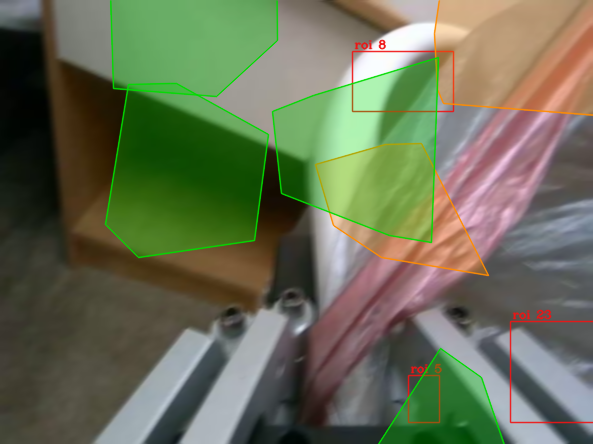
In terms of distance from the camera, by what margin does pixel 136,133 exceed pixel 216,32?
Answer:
0.302 m.
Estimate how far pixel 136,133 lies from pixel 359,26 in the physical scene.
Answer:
0.510 m.
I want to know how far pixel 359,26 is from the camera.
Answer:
0.331 m.
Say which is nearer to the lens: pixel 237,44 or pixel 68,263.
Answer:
Pixel 237,44.
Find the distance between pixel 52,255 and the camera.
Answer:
0.504 m.
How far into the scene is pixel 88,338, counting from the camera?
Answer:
0.452 m.
